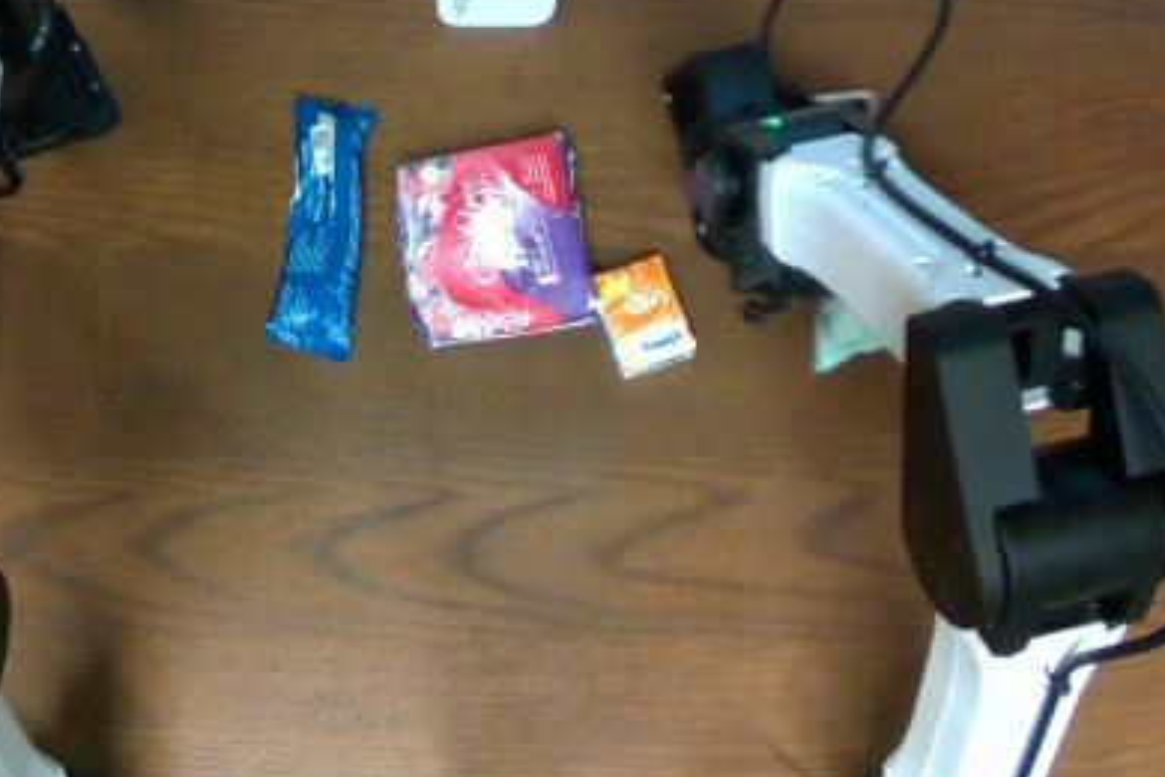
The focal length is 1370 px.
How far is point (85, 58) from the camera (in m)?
0.668
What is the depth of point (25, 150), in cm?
63.8
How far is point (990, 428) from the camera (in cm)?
50.2
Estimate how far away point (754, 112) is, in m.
0.770
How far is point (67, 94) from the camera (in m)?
0.641
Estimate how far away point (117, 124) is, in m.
0.668
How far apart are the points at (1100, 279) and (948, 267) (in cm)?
5.6
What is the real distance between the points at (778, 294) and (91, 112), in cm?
45.3
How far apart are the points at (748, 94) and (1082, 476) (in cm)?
32.5
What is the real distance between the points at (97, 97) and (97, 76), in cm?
1.1
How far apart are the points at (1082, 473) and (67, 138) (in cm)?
46.1
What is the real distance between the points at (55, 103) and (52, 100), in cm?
0.2
